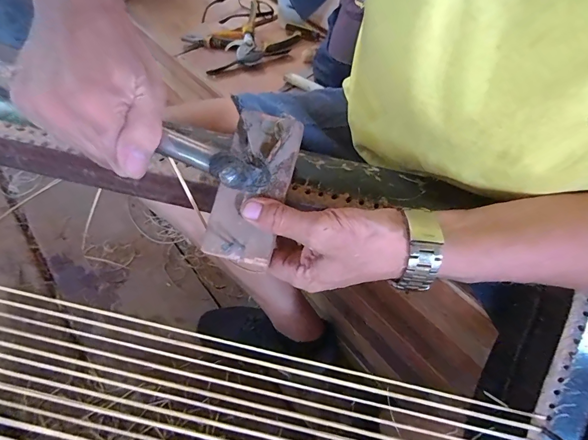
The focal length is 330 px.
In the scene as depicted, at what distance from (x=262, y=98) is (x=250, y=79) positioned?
0.915ft

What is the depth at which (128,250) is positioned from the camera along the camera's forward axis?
78.0 centimetres

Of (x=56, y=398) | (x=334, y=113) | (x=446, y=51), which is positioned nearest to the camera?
(x=446, y=51)

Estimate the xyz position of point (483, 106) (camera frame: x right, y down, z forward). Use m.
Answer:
(0.129, -0.078, 0.224)

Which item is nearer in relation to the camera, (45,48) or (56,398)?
(45,48)

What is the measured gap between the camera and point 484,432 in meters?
0.304

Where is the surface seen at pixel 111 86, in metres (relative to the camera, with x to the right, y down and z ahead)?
(-0.116, -0.085, 0.208)

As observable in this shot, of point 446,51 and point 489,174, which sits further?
point 489,174

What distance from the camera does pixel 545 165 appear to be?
238 millimetres

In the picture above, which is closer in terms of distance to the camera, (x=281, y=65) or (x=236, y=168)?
(x=236, y=168)

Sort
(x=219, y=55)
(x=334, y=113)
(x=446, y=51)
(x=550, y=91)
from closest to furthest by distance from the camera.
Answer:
(x=550, y=91) → (x=446, y=51) → (x=334, y=113) → (x=219, y=55)

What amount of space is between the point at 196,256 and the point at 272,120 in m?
0.571

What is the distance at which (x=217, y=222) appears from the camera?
26.8 cm

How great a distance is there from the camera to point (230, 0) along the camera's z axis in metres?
0.836

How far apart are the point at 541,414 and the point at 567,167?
22.6cm

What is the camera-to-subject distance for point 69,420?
30.0 centimetres

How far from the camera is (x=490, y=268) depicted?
238 mm

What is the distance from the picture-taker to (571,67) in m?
0.177

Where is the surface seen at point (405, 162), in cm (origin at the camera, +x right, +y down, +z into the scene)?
(11.5, -5.9, 33.8)

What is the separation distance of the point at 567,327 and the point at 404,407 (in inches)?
6.23

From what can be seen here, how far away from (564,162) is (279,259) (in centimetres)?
22.0

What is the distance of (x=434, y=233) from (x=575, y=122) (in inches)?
4.09

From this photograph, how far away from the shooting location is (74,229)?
2.662 ft
